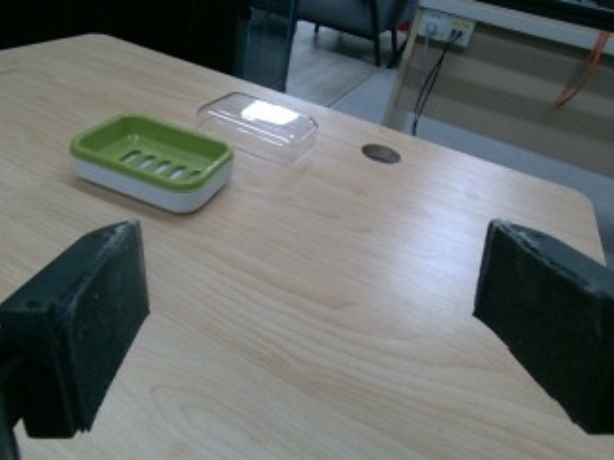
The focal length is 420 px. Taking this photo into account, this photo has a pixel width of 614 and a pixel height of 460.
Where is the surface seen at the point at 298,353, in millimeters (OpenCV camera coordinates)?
(-6, 78, 264)

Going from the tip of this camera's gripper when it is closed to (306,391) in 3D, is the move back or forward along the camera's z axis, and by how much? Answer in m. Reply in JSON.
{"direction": "forward", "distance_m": 0.132}

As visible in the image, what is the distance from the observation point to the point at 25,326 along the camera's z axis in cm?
5.9

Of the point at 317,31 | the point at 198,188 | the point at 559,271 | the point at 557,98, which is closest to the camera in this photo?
the point at 559,271

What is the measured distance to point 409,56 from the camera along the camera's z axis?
139.1cm

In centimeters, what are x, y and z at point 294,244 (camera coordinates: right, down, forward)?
(-1.1, 1.2, 35.0)

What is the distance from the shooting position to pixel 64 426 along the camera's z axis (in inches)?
2.56

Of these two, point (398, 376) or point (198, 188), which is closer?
point (398, 376)

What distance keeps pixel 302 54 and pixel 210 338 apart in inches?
122.16

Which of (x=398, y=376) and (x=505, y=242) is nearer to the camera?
(x=505, y=242)

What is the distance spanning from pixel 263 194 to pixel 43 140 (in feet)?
0.78

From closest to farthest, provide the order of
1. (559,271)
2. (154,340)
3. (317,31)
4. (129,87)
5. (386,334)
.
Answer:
(559,271)
(154,340)
(386,334)
(129,87)
(317,31)

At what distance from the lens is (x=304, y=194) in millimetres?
413

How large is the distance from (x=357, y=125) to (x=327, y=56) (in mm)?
2753

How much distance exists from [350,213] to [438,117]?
3.985 ft

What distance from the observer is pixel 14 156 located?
1.262ft

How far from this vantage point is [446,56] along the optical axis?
1353mm

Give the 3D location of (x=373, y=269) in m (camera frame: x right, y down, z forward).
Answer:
(0.053, 0.032, 0.341)

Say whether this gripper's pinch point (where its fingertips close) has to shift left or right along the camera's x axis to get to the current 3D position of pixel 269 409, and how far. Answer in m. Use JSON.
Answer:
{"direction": "left", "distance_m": 0.025}

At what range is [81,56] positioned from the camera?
629 millimetres

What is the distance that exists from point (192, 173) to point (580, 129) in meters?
1.38

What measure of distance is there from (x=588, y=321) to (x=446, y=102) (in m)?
1.50

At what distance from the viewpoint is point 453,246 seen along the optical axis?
1.266 ft

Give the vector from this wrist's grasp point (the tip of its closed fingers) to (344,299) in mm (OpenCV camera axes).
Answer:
(23, 45, 196)

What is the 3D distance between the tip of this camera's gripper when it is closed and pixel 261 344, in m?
0.17

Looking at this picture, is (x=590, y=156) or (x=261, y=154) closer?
(x=261, y=154)

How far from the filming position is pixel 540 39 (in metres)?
1.24
